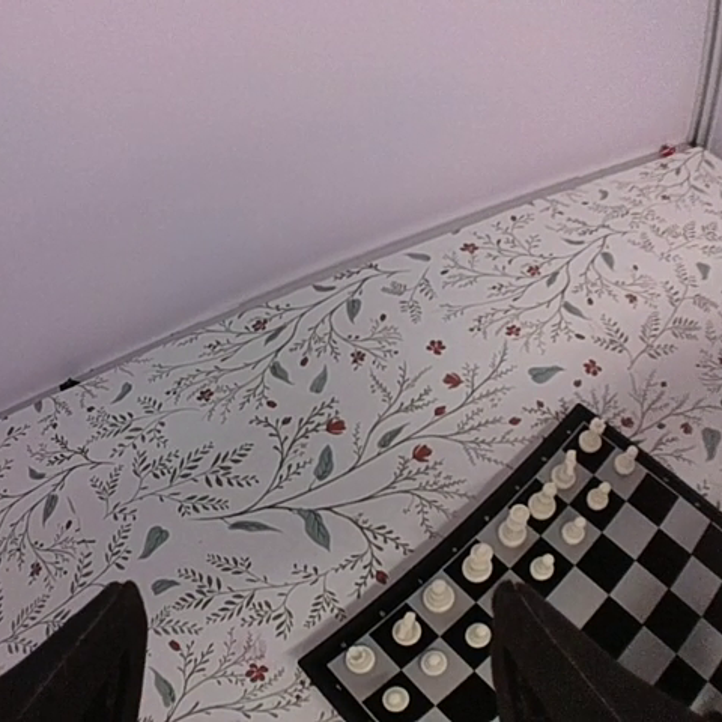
Give me the in-plane correction for aiming the gripper at the board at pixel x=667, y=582. A rough figure will do.
Answer:
Right by 23 cm, down by 16 cm.
How far does the TCP still need to travel forward to reach the level of the board? A rough figure will do.
Answer:
Approx. 11 cm.
